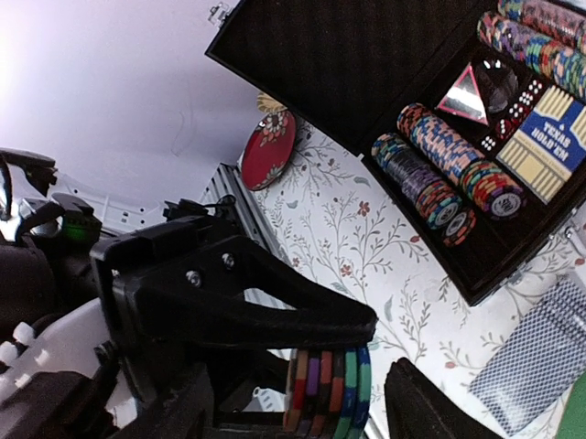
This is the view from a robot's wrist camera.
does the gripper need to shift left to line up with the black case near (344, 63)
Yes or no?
No.
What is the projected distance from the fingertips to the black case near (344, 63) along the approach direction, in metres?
Approx. 0.278 metres.
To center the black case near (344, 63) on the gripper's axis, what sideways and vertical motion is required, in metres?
Right by 0.053 metres, up by 0.107 metres.
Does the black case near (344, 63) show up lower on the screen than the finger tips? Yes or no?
No.
